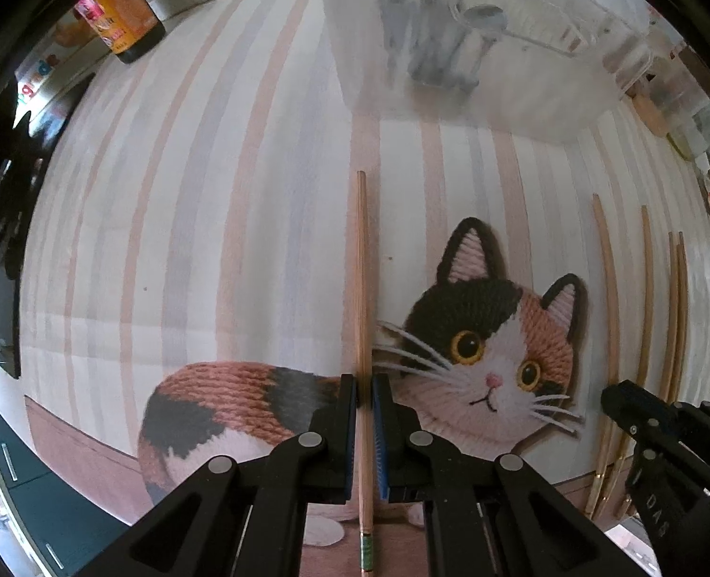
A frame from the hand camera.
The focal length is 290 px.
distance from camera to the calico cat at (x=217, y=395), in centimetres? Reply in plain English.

The calico cat at (x=217, y=395) appears at a camera distance of 13.3 cm.

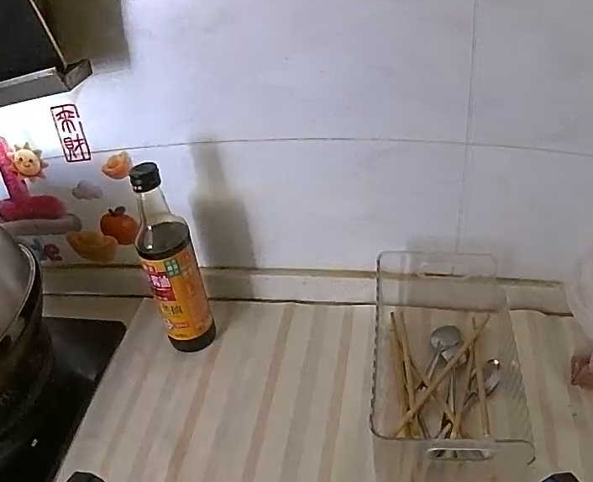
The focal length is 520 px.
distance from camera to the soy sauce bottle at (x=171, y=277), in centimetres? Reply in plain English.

The soy sauce bottle at (x=171, y=277) appears at a camera distance of 56.5 cm.

